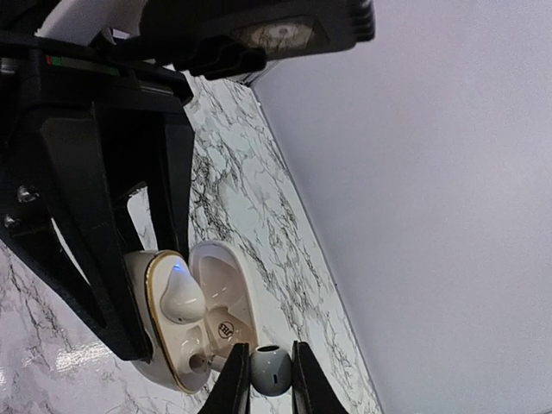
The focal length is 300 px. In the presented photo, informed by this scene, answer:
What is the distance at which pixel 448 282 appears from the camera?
57.1 cm

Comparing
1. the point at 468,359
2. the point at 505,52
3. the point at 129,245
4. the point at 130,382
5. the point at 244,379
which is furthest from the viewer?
the point at 468,359

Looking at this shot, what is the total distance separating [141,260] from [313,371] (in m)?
0.060

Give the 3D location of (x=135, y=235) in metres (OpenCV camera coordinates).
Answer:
(-0.061, 0.014, 0.126)

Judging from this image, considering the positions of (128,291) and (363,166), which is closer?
(128,291)

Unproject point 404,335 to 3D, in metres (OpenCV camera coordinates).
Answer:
(0.331, 0.318, 0.627)

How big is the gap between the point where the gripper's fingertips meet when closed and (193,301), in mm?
34

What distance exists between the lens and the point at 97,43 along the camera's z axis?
0.079 metres

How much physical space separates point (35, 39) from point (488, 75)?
0.751 metres

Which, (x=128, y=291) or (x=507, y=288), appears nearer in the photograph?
(x=128, y=291)

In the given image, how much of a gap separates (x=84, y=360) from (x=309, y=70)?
2.648ft

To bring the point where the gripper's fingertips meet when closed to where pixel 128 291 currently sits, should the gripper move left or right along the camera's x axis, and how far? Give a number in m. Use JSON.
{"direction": "left", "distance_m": 0.042}

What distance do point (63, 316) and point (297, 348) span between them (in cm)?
29.5

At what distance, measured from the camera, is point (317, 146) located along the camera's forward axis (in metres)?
0.756

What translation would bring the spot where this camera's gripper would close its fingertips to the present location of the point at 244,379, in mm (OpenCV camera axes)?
(-8, -3, -21)

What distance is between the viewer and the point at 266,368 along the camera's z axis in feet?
0.276

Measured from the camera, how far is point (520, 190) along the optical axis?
18.63 inches

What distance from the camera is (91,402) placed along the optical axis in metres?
0.229

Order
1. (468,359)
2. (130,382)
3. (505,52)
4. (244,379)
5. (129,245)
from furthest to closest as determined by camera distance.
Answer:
(468,359) > (505,52) > (130,382) > (129,245) > (244,379)

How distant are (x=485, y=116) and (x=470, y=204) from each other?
0.201 meters

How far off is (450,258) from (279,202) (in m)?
0.415

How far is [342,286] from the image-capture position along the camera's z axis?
722mm

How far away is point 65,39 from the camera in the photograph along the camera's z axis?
66 millimetres

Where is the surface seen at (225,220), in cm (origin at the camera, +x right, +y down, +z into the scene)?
(-7.6, 2.7, 51.7)

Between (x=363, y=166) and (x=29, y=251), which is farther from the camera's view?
(x=363, y=166)

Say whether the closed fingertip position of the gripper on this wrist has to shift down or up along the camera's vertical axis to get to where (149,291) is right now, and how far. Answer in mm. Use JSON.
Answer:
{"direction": "up", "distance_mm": 26}

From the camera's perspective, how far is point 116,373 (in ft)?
0.876
